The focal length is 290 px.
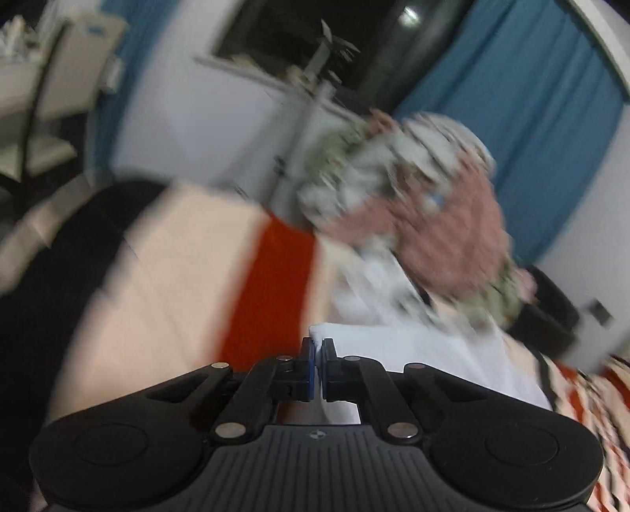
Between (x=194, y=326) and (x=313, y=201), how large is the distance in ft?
2.924

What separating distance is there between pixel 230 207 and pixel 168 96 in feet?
4.095

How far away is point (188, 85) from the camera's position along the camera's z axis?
1088 millimetres

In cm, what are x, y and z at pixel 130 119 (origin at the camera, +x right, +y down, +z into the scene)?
(-95.7, -80.4, 112.2)

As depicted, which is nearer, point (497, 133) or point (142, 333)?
point (142, 333)

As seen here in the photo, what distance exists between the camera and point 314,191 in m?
1.064

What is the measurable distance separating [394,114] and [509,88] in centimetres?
70.9

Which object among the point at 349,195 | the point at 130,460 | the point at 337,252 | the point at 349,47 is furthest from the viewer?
the point at 349,47

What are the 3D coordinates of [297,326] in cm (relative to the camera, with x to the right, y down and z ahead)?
(-2.0, 4.7, 28.0)

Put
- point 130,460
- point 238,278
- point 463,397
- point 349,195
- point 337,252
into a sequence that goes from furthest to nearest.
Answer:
1. point 349,195
2. point 337,252
3. point 238,278
4. point 463,397
5. point 130,460

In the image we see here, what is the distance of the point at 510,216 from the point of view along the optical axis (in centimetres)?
149.7

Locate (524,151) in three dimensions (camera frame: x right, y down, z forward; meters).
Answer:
(1.178, -0.720, 1.264)

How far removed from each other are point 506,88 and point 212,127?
1526 millimetres

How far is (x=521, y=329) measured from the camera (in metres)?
1.025

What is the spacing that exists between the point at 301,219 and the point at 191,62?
95.9cm

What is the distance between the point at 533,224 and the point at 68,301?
2.126 m

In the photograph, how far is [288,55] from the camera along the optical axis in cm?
116.7

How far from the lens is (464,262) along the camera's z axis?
95.8 cm

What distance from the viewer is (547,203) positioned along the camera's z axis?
1436 millimetres

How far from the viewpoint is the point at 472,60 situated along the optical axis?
3.269 feet

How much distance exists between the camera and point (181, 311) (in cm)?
21.8

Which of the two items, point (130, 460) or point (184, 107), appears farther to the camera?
point (184, 107)
